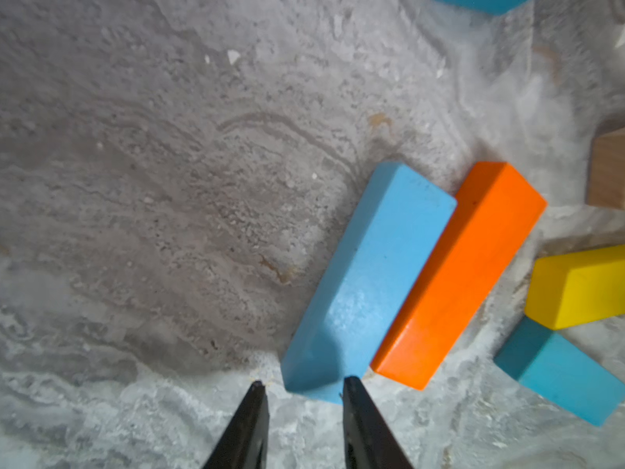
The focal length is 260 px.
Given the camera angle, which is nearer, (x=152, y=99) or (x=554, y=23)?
(x=152, y=99)

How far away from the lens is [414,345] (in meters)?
0.104

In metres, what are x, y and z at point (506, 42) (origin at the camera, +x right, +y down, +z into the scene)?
(0.070, -0.065, 0.098)

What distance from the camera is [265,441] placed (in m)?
0.090

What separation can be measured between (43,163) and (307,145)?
0.250ft

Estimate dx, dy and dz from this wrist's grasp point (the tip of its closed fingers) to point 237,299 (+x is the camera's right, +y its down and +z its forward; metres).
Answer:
(-0.025, -0.030, 0.002)

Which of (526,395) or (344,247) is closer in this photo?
(344,247)

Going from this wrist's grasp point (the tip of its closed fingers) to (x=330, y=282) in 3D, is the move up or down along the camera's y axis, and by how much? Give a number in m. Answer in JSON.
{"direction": "up", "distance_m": 0.036}

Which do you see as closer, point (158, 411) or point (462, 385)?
point (158, 411)

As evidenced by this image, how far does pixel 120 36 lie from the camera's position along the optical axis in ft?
0.229

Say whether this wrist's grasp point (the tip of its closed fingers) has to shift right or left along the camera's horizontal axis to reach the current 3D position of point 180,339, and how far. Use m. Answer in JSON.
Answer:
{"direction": "left", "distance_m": 0.046}

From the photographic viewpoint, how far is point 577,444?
187 millimetres

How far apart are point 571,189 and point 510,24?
76mm

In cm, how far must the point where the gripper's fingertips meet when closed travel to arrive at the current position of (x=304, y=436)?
4.5

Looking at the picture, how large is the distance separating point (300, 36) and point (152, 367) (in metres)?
0.117

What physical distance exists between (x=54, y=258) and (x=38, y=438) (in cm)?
6.6

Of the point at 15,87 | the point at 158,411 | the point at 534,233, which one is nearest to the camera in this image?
the point at 15,87

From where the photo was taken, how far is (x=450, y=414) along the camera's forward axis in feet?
0.470

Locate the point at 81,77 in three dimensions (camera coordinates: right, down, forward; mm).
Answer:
(-62, -39, 70)

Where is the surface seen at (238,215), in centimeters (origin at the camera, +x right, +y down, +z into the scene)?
(-2.6, -0.6, 8.9)

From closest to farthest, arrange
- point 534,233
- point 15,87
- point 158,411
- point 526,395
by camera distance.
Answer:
point 15,87, point 158,411, point 534,233, point 526,395

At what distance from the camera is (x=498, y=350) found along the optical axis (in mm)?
140

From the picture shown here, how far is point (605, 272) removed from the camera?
0.124 meters

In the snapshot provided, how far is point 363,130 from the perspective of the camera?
0.093 metres

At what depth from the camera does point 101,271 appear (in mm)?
82

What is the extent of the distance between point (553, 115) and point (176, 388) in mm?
183

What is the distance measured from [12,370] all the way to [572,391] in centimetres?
24.7
